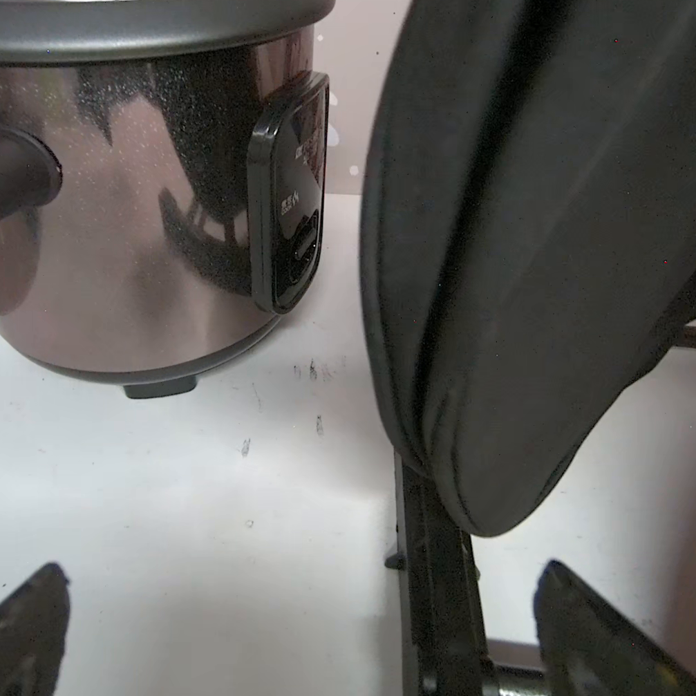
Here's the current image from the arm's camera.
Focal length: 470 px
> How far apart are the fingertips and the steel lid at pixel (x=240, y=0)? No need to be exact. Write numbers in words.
sixteen centimetres
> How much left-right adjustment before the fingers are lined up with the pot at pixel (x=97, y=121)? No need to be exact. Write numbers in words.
left seven centimetres
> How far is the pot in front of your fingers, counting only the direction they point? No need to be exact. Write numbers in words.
ten centimetres
